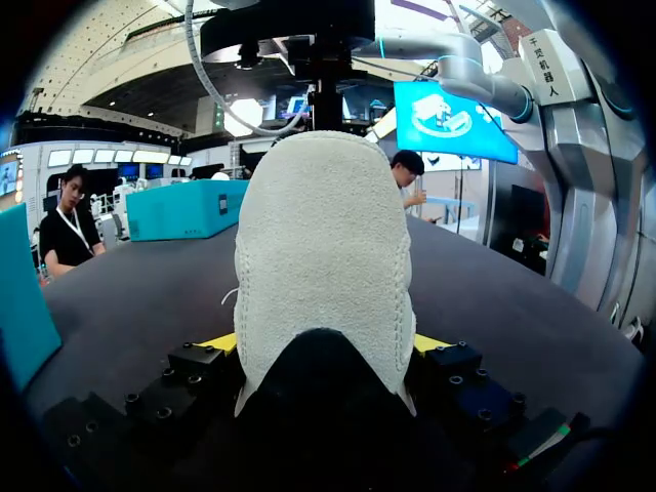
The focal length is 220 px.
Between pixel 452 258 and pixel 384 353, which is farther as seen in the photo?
pixel 452 258

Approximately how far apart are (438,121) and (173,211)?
1.781 m

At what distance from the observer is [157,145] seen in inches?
165.97

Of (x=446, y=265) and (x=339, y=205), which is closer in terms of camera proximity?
(x=339, y=205)

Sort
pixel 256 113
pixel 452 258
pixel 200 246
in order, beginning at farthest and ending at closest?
pixel 256 113
pixel 200 246
pixel 452 258

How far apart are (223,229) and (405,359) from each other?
0.578 meters

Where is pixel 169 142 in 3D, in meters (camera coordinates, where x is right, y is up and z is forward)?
(-4.541, 3.132, 4.475)

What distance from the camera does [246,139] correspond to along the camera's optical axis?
499.5cm

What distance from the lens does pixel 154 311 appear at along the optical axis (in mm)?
165

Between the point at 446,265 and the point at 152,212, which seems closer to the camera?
the point at 446,265

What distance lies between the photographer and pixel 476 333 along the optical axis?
144mm

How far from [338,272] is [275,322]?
0.026 metres

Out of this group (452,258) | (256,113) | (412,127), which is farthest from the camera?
(256,113)

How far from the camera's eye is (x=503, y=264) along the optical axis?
29.3cm

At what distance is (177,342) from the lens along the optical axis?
131 mm

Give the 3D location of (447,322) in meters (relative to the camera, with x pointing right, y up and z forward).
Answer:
(0.109, -0.064, 0.166)

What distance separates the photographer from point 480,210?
1.608 meters

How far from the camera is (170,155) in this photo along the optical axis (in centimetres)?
457.4

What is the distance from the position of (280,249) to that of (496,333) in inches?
7.63

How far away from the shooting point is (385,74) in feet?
13.204

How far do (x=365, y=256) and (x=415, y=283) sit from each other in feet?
0.671

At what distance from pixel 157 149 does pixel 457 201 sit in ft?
22.977

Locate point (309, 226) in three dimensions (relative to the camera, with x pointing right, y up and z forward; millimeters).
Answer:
(-6, 8, 69)
